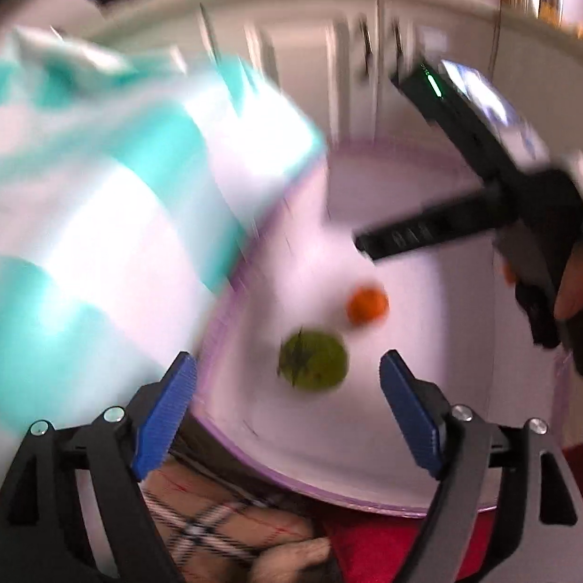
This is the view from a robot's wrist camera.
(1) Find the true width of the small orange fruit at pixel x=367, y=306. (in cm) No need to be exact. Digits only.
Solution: 4
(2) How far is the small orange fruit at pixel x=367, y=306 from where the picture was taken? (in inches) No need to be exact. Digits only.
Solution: 11
